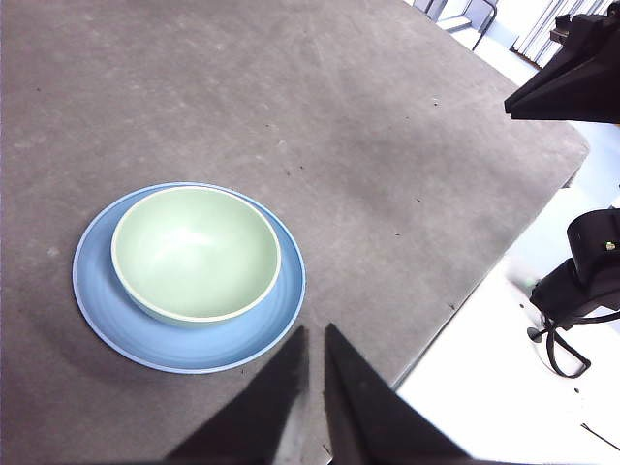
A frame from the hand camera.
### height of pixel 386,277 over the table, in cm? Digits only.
0.0

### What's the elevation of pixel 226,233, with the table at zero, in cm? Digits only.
1.6

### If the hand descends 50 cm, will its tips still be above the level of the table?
No.

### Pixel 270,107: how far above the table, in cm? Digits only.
0.0

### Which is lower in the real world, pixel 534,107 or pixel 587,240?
pixel 587,240

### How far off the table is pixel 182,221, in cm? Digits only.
1.7

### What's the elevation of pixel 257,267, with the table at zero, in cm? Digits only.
2.0

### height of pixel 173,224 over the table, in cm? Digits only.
1.5

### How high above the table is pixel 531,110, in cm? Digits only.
23.6

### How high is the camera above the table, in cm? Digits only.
37.0

